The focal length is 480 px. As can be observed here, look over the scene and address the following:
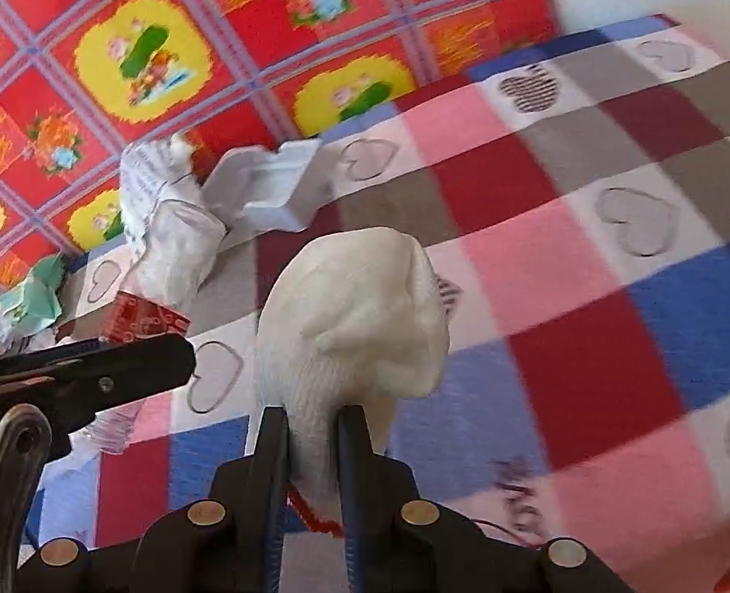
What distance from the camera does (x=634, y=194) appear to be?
25.2 cm

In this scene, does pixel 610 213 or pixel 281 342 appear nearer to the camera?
pixel 281 342

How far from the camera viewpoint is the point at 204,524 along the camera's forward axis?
0.069 metres

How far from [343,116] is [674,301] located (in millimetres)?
319

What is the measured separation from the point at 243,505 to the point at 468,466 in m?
0.154

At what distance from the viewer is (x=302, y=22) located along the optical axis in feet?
1.111

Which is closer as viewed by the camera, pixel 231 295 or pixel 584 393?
pixel 584 393

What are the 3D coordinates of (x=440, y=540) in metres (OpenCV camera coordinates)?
(0.013, 0.039, 0.070)

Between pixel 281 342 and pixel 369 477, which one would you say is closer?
pixel 369 477

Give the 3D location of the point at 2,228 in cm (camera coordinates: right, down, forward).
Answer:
(-40.3, -7.8, 42.1)

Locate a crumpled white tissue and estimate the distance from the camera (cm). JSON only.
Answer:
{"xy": [361, 320], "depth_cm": 11.0}

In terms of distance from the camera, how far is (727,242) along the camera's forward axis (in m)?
0.210

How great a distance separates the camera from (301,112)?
404mm

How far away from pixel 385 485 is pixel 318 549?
152 millimetres

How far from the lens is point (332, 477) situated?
113 mm

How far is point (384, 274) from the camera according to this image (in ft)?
0.371

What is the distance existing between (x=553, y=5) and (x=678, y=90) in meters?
0.139

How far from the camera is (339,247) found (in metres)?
0.118
